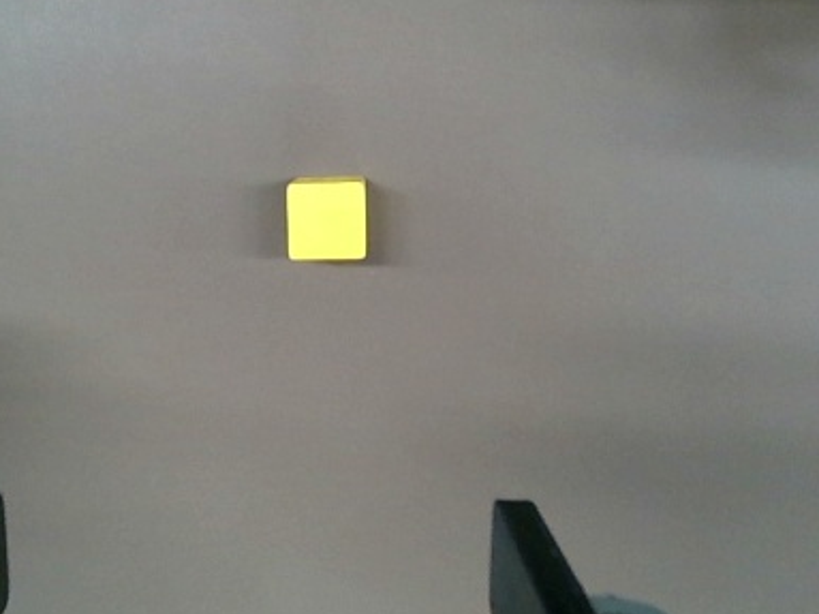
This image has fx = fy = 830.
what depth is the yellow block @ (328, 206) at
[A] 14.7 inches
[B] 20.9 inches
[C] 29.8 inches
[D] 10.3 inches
B
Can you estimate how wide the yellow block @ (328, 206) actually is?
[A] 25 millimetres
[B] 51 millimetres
B
